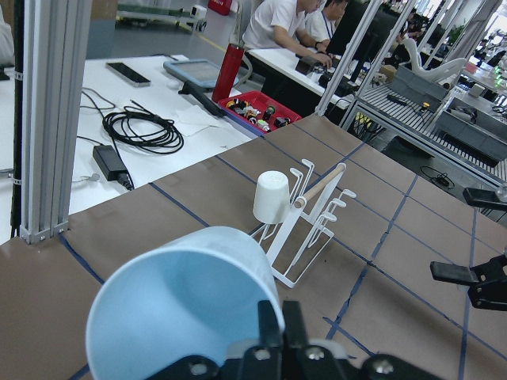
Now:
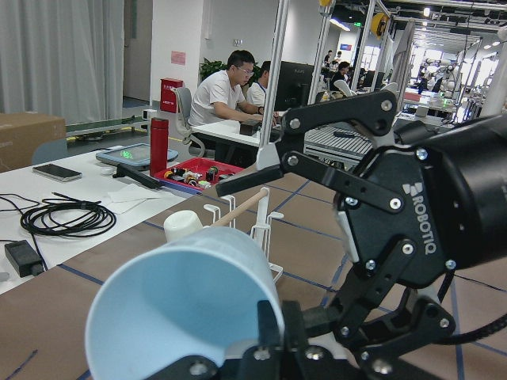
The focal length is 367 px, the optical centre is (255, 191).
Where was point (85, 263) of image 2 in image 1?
[171, 187]
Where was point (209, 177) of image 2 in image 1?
[266, 116]
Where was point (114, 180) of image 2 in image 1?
[180, 97]
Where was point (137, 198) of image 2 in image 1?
[201, 122]
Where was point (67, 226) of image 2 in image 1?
[143, 138]
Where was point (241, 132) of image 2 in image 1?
[297, 68]
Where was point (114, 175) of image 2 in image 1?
[180, 91]
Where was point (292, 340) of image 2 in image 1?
on the gripper
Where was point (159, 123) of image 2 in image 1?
[234, 51]
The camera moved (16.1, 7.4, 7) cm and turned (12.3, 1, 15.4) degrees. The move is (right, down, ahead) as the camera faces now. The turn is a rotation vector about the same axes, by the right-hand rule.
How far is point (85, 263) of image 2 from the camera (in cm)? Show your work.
Match in image 1: (171, 187)
Lens distortion: small
With the camera's turn undone = (171, 187) rotated by (-12.3, -1, -15.4) degrees = (175, 290)
Disparity in x = 175 - 85 = 90 px
Pixels from centre = 175 - 255 = -80 px
Depth = (focal length * move right - pixels from centre * move ahead) / disparity = (367 * 16.1 - (-80) * 7) / 90 = (5908.7 - (-560)) / 90 = 6468.7 / 90 = 71.9 cm
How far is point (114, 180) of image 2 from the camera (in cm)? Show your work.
Match in image 1: (180, 97)
Lens distortion: small
With the camera's turn undone = (180, 97) rotated by (-12.3, -1, -15.4) degrees = (164, 200)
Disparity in x = 164 - 114 = 50 px
Pixels from centre = 164 - 255 = -91 px
Depth = (focal length * move right - pixels from centre * move ahead) / disparity = (367 * 16.1 - (-91) * 7) / 50 = (5908.7 - (-637)) / 50 = 6545.7 / 50 = 130.9 cm
